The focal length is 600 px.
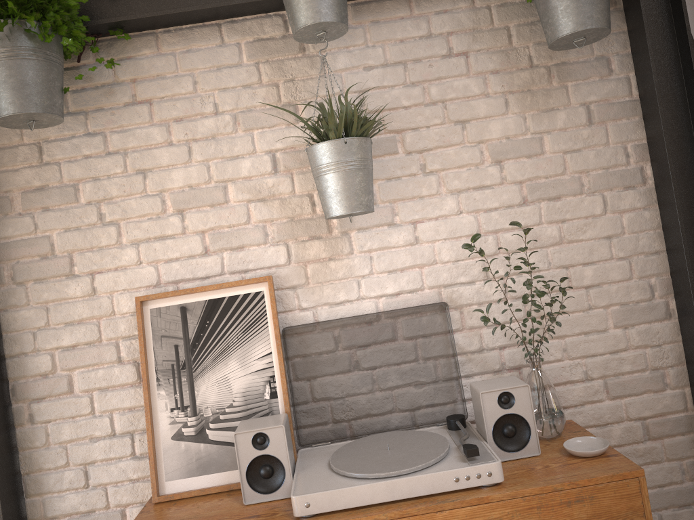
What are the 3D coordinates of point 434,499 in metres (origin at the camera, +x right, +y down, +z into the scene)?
(0.21, 0.62, 1.41)

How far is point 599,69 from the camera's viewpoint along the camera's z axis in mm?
1897

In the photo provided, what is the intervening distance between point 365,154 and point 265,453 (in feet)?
2.74

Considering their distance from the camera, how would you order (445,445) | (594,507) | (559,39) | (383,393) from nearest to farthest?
1. (594,507)
2. (445,445)
3. (559,39)
4. (383,393)

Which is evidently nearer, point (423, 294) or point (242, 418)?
point (242, 418)

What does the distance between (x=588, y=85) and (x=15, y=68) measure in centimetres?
167

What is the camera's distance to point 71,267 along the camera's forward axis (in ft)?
6.02

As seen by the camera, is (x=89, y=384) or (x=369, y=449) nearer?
(x=369, y=449)

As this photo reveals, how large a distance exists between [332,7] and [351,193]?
51 cm

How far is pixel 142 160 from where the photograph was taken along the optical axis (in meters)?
1.85

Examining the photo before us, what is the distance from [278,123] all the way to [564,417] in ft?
3.95

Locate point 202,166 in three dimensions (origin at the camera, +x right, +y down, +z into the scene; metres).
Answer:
(-0.45, -0.21, 1.86)

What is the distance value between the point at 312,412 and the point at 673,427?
3.67ft

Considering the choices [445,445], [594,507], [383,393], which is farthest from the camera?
[383,393]

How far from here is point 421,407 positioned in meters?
1.81

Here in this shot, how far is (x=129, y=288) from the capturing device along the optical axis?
184 centimetres

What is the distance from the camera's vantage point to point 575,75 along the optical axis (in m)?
1.90

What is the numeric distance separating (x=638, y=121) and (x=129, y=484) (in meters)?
1.93

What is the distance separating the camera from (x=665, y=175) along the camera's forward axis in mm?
1818

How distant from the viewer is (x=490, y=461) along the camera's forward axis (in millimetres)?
1440

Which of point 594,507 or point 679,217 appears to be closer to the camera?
point 594,507

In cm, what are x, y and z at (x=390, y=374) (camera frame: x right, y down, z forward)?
(13, 42, 182)

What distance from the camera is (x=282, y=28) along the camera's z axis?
188 cm
